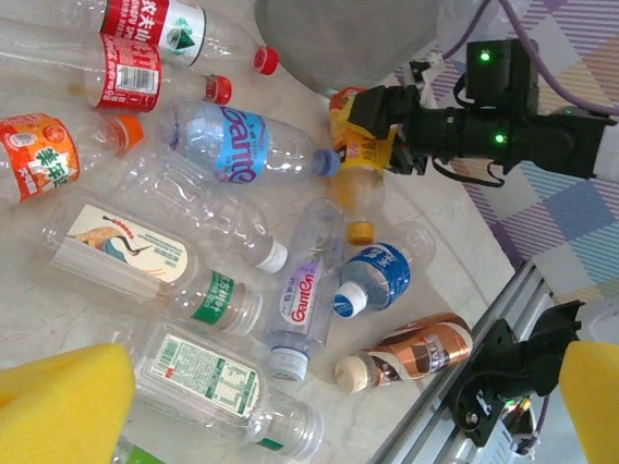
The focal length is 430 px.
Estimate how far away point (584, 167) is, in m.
0.39
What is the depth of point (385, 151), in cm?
52.0
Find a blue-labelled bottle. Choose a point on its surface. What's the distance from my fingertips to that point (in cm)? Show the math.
Where the fingertips would meet: pixel (346, 365), depth ~ 9.3 cm
Blue-labelled bottle: pixel (376, 276), depth ~ 43.1 cm
Ahead = object depth - fingertip depth = 43.1 - 9.3 = 33.8 cm
Right of the fingertips ~ 3.3 cm
Down from the fingertips ~ 3.7 cm
Straight-line distance = sqrt(ahead**2 + right**2 + down**2) = sqrt(33.8**2 + 3.3**2 + 3.7**2) = 34.2 cm
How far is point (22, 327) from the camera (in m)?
0.28
